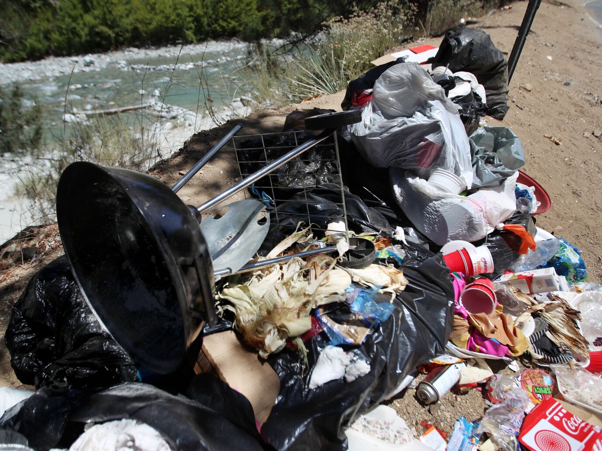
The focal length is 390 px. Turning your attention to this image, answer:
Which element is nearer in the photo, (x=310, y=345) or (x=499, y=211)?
(x=310, y=345)

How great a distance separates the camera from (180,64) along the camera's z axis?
38.1 feet

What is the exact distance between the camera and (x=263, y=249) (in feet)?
6.44

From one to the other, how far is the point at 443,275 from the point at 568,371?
24.9 inches

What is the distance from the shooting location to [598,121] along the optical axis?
433cm

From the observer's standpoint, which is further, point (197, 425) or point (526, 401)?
point (526, 401)

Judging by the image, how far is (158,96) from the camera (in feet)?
25.3

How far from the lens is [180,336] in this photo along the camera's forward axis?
43.1 inches

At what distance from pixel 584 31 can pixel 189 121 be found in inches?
378

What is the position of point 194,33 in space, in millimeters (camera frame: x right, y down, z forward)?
(-4267, -7658, 14648)

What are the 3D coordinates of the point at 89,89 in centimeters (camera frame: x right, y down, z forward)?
(-524, -335, 897)

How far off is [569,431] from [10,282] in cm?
266

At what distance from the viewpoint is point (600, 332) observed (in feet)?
6.50

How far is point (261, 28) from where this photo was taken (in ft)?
32.3

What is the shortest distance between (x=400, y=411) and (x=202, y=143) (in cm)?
274

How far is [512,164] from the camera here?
2.56m

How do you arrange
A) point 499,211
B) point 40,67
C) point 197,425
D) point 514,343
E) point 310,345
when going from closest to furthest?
point 197,425
point 310,345
point 514,343
point 499,211
point 40,67

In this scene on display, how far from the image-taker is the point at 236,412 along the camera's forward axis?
1.32 meters

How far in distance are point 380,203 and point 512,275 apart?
83 centimetres

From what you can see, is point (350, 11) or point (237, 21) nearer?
point (350, 11)

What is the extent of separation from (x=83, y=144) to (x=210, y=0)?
12689 mm

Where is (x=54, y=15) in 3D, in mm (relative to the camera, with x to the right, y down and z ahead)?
(-8693, -7418, 12558)

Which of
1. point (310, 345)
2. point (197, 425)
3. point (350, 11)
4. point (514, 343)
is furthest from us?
point (350, 11)
